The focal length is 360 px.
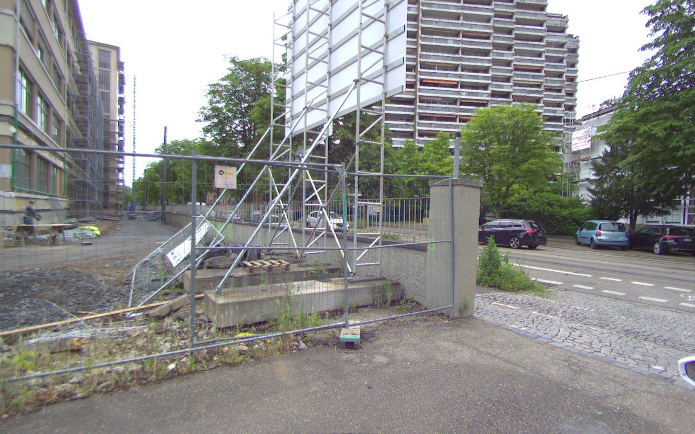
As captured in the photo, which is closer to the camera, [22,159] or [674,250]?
[674,250]

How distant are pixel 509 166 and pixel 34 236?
92.3 feet

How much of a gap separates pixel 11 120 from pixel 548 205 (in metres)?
35.4

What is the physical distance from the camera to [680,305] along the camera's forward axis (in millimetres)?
7143

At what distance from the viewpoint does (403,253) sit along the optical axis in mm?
6064

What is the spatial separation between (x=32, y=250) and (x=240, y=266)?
9.86 m

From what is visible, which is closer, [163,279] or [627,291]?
[163,279]

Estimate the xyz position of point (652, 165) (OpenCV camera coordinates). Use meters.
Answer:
(19.25, -3.29, 22.70)

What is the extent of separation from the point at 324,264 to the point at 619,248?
18561 mm

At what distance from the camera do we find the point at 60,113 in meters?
31.7

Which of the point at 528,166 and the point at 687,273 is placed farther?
the point at 528,166

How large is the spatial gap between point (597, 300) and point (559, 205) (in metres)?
24.8

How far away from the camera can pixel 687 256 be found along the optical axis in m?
15.8

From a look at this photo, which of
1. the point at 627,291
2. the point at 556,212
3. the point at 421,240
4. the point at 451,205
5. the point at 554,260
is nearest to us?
the point at 451,205

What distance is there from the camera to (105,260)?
30.2ft

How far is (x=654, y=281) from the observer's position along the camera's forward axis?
9259mm

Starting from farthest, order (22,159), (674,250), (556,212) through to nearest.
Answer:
(556,212), (22,159), (674,250)

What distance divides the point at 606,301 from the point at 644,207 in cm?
2157

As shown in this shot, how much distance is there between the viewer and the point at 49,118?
27446mm

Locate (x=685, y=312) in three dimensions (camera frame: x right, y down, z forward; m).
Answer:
(6.17, 1.65, 6.56)

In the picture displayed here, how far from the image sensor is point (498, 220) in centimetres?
3247

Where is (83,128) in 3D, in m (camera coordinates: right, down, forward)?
(-31.71, -10.38, 42.41)

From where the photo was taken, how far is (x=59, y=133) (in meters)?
32.1
